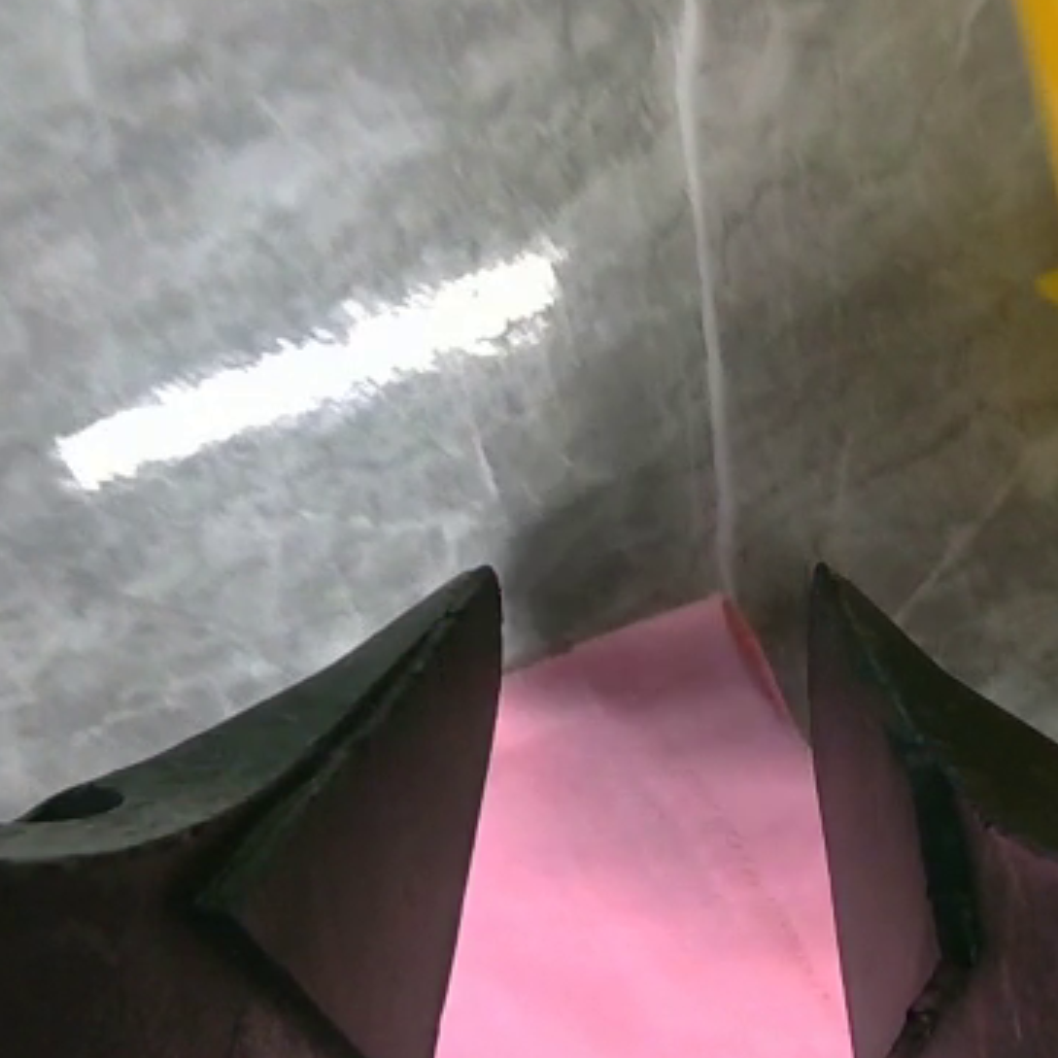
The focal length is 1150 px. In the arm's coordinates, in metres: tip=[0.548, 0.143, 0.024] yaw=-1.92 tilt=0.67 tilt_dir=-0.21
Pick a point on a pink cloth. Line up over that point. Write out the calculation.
Pink cloth: at (645, 1004)
Spot straight below the gripper: (657, 584)
Error right in the picture ~ -0.003 m
Error up in the picture ~ -0.067 m
Picture right, in the arm's axes = (cos(yaw), sin(yaw)) = (cos(-1.92), sin(-1.92)) = (-0.342, -0.940)
Picture up, in the arm's axes = (-sin(yaw), cos(yaw)) = (0.940, -0.342)
Move = error right * picture right + error up * picture up = -0.003 * (-0.342, -0.940) + (-0.067) * (0.940, -0.342) = (-0.062, 0.026) m
Goal = tip + move = (0.548, 0.143) + (-0.062, 0.026) = (0.486, 0.169) m
Distance to move = sqrt((-0.062)**2 + 0.026**2) = 0.067 m
Lined up before moving (within 0.02 m)? 0.067 >= 0.02, so no
